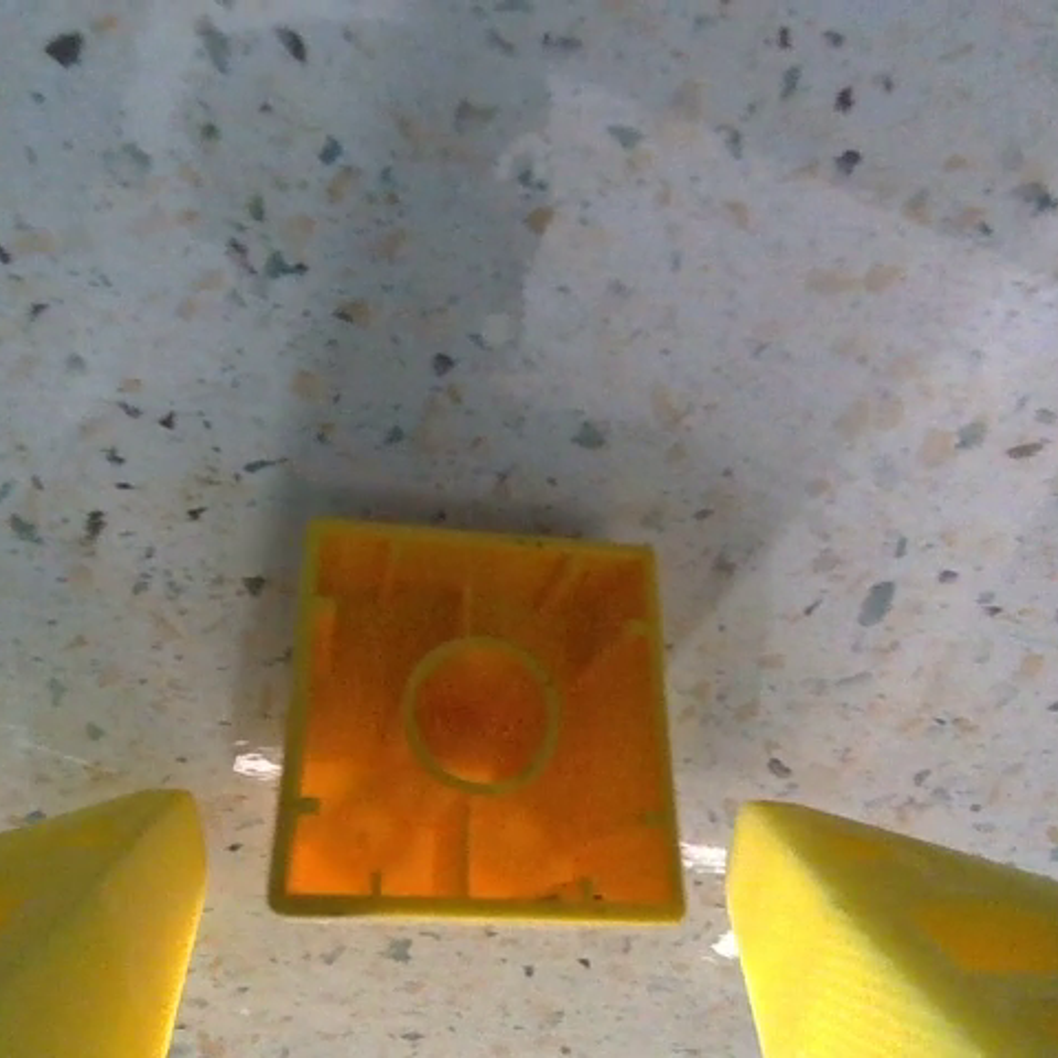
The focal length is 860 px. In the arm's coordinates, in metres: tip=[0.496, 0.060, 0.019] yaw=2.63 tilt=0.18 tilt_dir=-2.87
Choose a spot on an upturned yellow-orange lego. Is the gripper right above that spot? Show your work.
Upturned yellow-orange lego: at (481, 724)
Where the gripper would land: (457, 811)
Gap right in the picture ~ 0.000 m
Gap up in the picture ~ 0.020 m
Picture right, in the arm's axes = (cos(yaw), sin(yaw)) = (cos(2.63), sin(2.63)) = (-0.872, 0.490)
Picture up, in the arm's axes = (-sin(yaw), cos(yaw)) = (-0.490, -0.872)
Move = gap right * picture right + gap up * picture up = 0.000 * (-0.872, 0.490) + 0.020 * (-0.490, -0.872) = (-0.010, -0.017) m
New position = tip + move = (0.496, 0.060) + (-0.010, -0.017) = (0.486, 0.043) m
Length of the move = sqrt((-0.010)**2 + (-0.017)**2) = 0.01972 m
Lined up (within 0.02 m)? 0.01972 < 0.02, so yes
